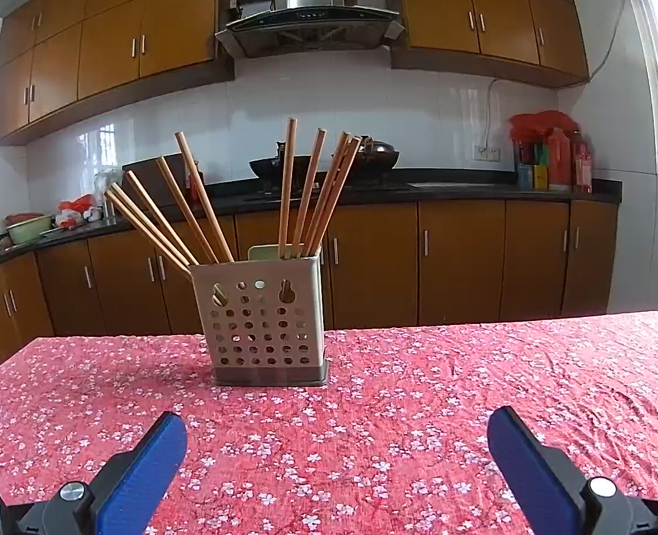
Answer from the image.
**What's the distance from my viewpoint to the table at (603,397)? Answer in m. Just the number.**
0.29

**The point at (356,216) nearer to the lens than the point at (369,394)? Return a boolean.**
false

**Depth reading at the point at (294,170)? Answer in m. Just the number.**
1.61

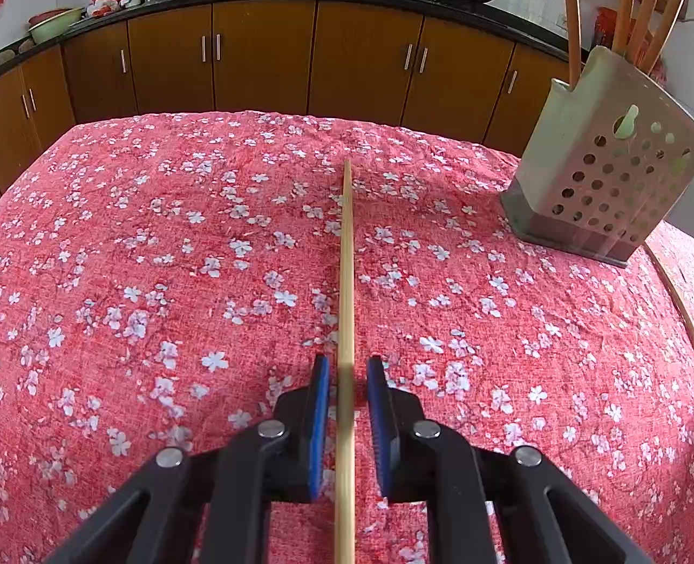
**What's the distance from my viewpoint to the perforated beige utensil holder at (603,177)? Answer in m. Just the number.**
0.16

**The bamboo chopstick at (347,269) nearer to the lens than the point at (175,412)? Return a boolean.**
false

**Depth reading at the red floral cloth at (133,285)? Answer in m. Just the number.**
0.14

